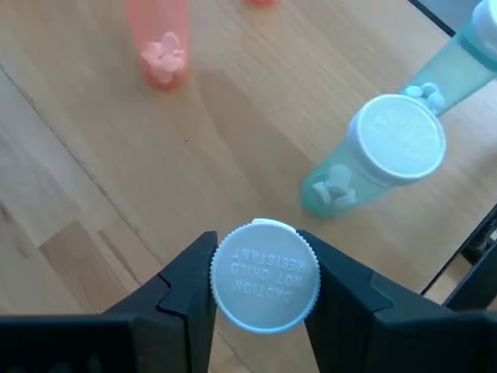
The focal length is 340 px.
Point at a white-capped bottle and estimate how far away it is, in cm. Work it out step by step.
Position in the image: (265, 275)
Edges: (225, 237), (305, 317)
Span in pixels = √((305 − 225)² + (317 − 237)²) = 113 px
Real span ≈ 2.6 cm
Depth = focal length × real span ÷ span in pixels = 340 × 2.6 ÷ 113 = 7.8 cm
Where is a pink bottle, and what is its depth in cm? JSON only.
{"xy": [158, 41], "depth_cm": 14.7}
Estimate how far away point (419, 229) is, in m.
0.153
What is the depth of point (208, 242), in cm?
9.5
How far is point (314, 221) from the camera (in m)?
0.149
